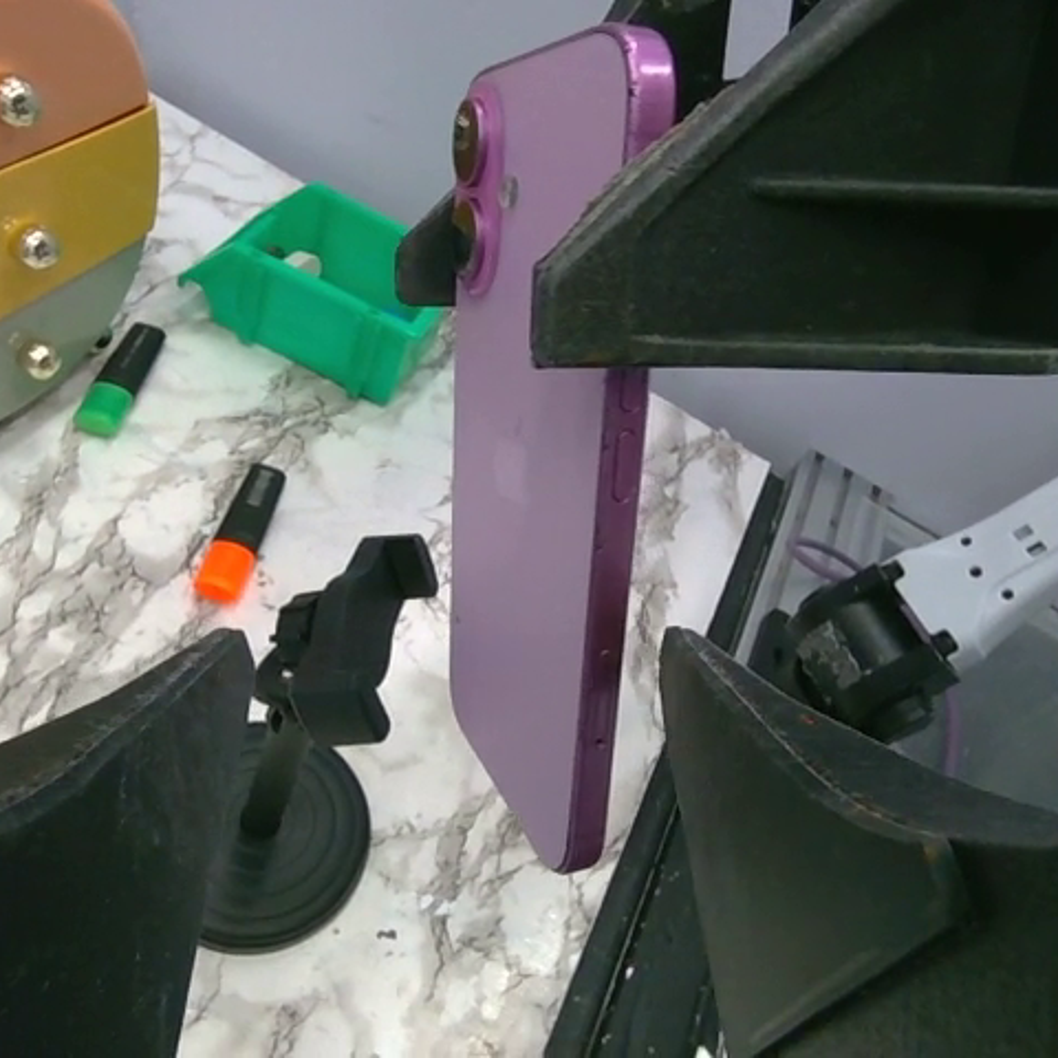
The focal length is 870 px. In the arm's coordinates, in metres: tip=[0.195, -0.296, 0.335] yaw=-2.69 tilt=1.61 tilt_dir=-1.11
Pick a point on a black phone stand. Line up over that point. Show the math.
Black phone stand: at (333, 660)
Where the gripper would land: (256, 1048)
Error right in the picture ≈ -0.012 m (measured parallel to the ground, though from here the point appears right of the landing spot)
Error up in the picture ≈ 0.054 m
Picture right, in the arm's axes = (cos(yaw), sin(yaw)) = (cos(-2.69), sin(-2.69)) = (-0.900, -0.436)
Picture up, in the arm's axes = (-sin(yaw), cos(yaw)) = (0.436, -0.900)
Move = error right × picture right + error up × picture up = -0.012 × (-0.900, -0.436) + 0.054 × (0.436, -0.900) = (0.034, -0.043) m
Goal = tip + move = (0.195, -0.296) + (0.034, -0.043) = (0.229, -0.339) m
Length of the move = √(0.034² + (-0.043)²) = 0.055 m
Lined up before the move (within 0.02 m)? 0.055 ≥ 0.02, so no
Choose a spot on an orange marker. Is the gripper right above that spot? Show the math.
Orange marker: at (234, 534)
Where the gripper would land: (256, 1048)
Error right in the picture ≈ -0.063 m
Error up in the picture ≈ 0.263 m
Picture right, in the arm's axes = (cos(yaw), sin(yaw)) = (cos(-2.69), sin(-2.69)) = (-0.900, -0.436)
Picture up, in the arm's axes = (-sin(yaw), cos(yaw)) = (0.436, -0.900)
Move = error right × picture right + error up × picture up = -0.063 × (-0.900, -0.436) + 0.263 × (0.436, -0.900) = (0.171, -0.209) m
Goal = tip + move = (0.195, -0.296) + (0.171, -0.209) = (0.366, -0.505) m
Length of the move = √(0.171² + (-0.209)²) = 0.270 m
Lined up (within 0.02 m)? 0.270 ≥ 0.02, so no
